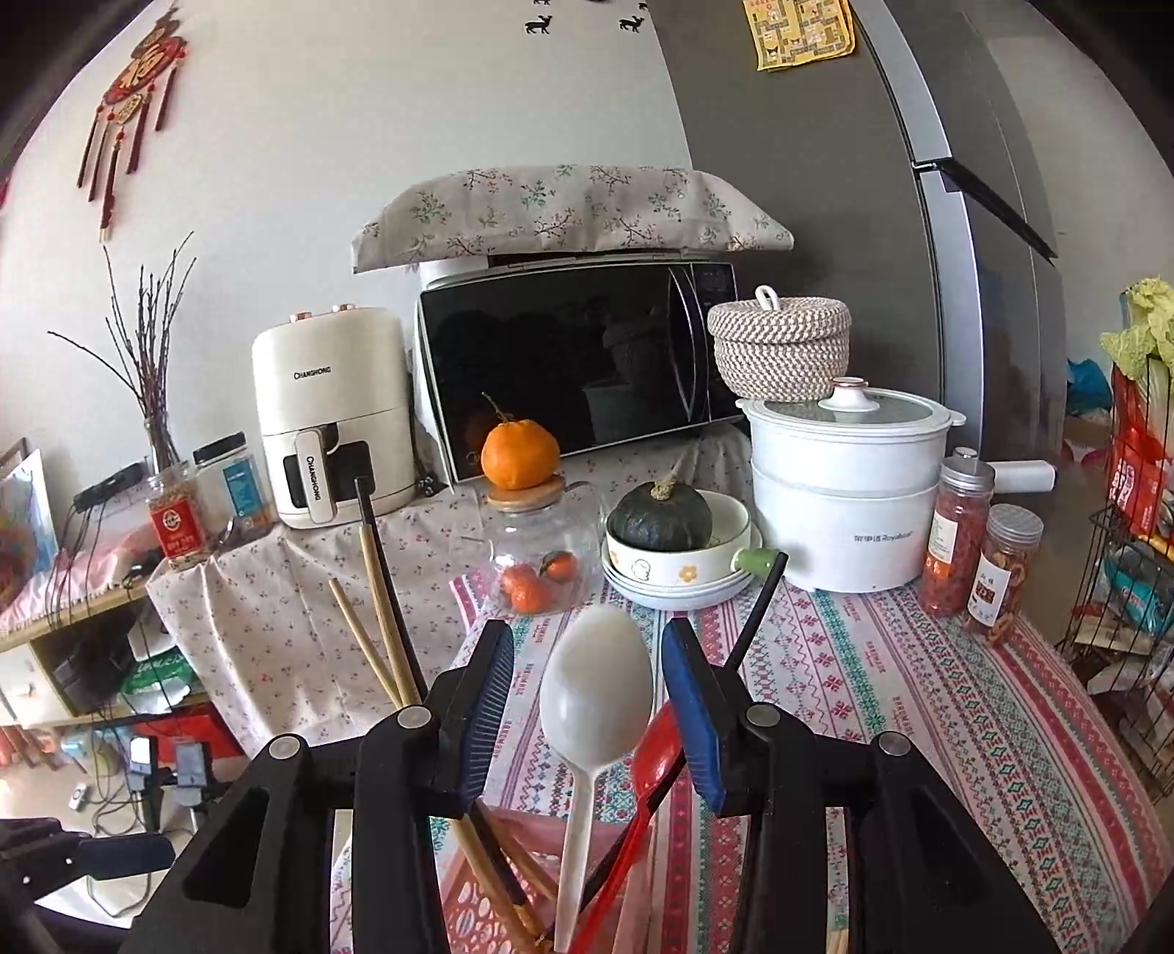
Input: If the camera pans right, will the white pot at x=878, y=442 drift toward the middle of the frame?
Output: yes
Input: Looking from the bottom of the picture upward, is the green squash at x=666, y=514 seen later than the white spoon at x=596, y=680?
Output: yes
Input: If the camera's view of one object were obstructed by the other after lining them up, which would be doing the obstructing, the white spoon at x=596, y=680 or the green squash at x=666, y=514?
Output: the white spoon
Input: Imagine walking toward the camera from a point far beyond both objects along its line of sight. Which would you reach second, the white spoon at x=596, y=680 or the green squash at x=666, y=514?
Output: the white spoon
